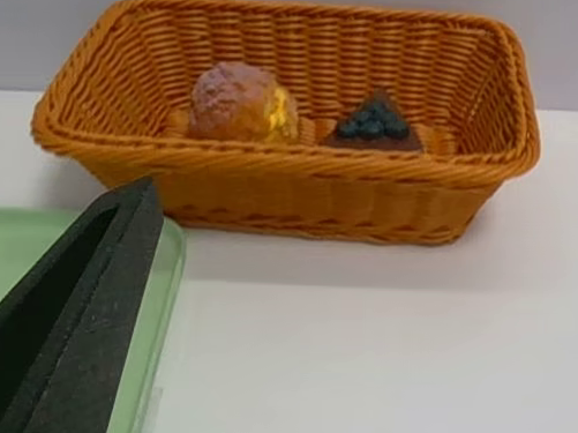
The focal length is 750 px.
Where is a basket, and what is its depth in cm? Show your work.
Pixel: (305, 189)
Edge pixels: (41, 100), (538, 137)
Apparent size = sqrt((538 - 41)^2 + (137 - 100)^2) = 498 px
Real size: about 29.0 cm
Distance = focal length * real size / apparent size = 750 * 29.0 / 498 = 43.7 cm
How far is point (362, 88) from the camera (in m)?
0.568
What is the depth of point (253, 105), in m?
0.485
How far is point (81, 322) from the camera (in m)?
0.093
